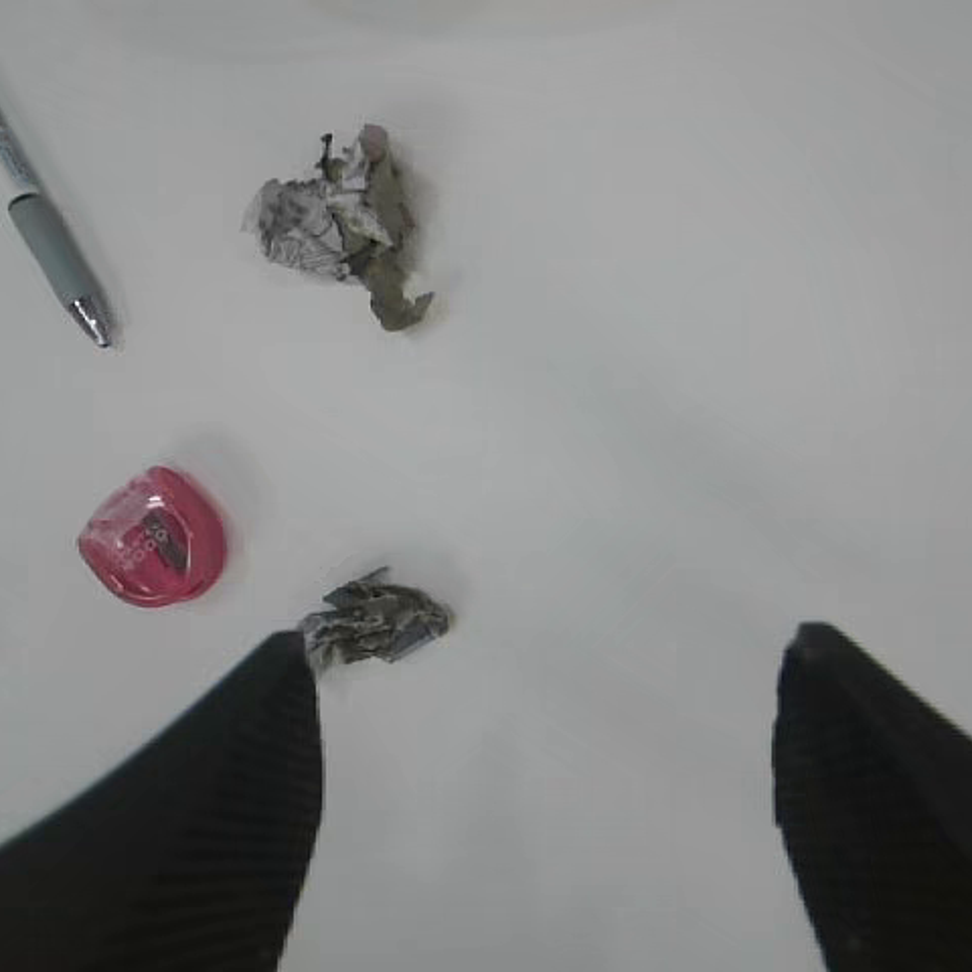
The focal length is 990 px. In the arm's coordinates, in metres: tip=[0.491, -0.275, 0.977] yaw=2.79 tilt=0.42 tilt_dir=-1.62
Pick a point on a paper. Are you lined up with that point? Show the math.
Paper: pixel (337, 223)
Going straight down, the gripper lands at: (610, 512)
Error right in the image ≈ -0.087 m
Error up in the image ≈ 0.091 m
Image right, in the arm's axes = (cos(yaw), sin(yaw)) = (cos(2.79), sin(2.79)) = (-0.939, 0.344)
Image up, in the arm's axes = (-sin(yaw), cos(yaw)) = (-0.344, -0.939)
Move = error right · image right + error up · image up = -0.087 · (-0.939, 0.344) + 0.091 · (-0.344, -0.939) = (0.050, -0.115) m
Goal = tip + move = (0.491, -0.275) + (0.050, -0.115) = (0.541, -0.390) m
Length of the move = √(0.050² + (-0.115)²) = 0.125 m
Lined up (within 0.02 m)? 0.125 ≥ 0.02, so no
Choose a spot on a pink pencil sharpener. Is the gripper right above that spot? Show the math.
Pink pencil sharpener: pixel (152, 545)
Going straight down, the gripper lands at: (610, 512)
Error right in the image ≈ -0.141 m
Error up in the image ≈ -0.011 m
Image right, in the arm's axes = (cos(yaw), sin(yaw)) = (cos(2.79), sin(2.79)) = (-0.939, 0.344)
Image up, in the arm's axes = (-sin(yaw), cos(yaw)) = (-0.344, -0.939)
Move = error right · image right + error up · image up = -0.141 · (-0.939, 0.344) + (-0.011) · (-0.344, -0.939) = (0.136, -0.038) m
Goal = tip + move = (0.491, -0.275) + (0.136, -0.038) = (0.627, -0.313) m
Length of the move = √(0.136² + (-0.038)²) = 0.141 m
Lined up (within 0.02 m)? 0.141 ≥ 0.02, so no
